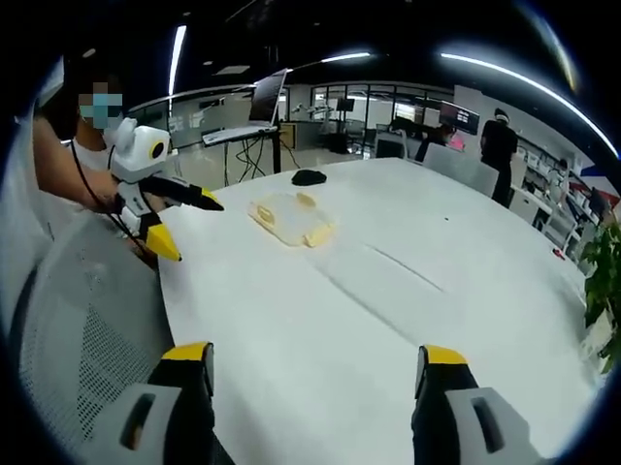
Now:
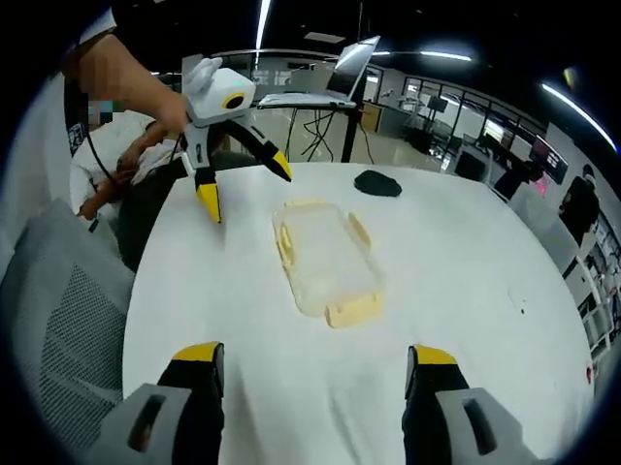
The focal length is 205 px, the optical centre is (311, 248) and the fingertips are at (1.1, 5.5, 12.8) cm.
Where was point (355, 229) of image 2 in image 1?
[302, 201]
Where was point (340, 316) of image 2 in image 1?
[312, 238]
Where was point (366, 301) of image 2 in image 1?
[324, 227]
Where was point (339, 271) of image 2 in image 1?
[301, 222]
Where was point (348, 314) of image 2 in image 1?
[317, 236]
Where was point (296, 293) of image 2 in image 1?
[280, 236]
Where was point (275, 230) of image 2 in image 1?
[251, 216]
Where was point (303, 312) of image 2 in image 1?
[288, 244]
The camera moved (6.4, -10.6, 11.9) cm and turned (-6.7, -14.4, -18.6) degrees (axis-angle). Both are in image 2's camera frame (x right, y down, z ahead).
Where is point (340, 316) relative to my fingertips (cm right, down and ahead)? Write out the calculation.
Match in image 1: (312, 238)
Lens distortion: small
With the camera's turn undone = (312, 238) rotated by (6.7, 14.4, 18.6) degrees = (372, 223)
Shift in y = 223 - 316 = -93 px
Pixels from centre = 223 - 248 = -25 px
Depth = (focal length * move down - pixels from centre * move ahead) / shift = (205 * (-10.6) - (-25) * 11.9) / (-93) = (-2173 - (-297.5)) / (-93) = -1875.5 / (-93) = 20.2 cm
Right of the camera: about 2.9 cm
Down from the camera: about 6.9 cm
Offset = (right, down, depth) - fingertips = (2.9, 6.9, 20.2) - (1.1, 5.5, 12.8) = (1.8, 1.4, 7.4) cm
Is that point where the fingertips would close? no
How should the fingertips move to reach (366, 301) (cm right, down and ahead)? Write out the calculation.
Match in image 1: (324, 227)
Lens distortion: small
With the camera's turn undone = (324, 227) rotated by (6.7, 14.4, 18.6) degrees = (388, 215)
Shift in y = 215 - 301 = -86 px
Pixels from centre = 215 - 248 = -33 px
Depth = (focal length * move down - pixels from centre * move ahead) / shift = (205 * (-10.6) - (-33) * 11.9) / (-86) = (-2173 - (-392.7)) / (-86) = -1780.3 / (-86) = 20.7 cm
Right of the camera: about 5.8 cm
Down from the camera: about 5.5 cm
Offset = (right, down, depth) - fingertips = (5.8, 5.5, 20.7) - (1.1, 5.5, 12.8) = (4.7, 0.0, 7.9) cm
Is that point where the fingertips would close? no
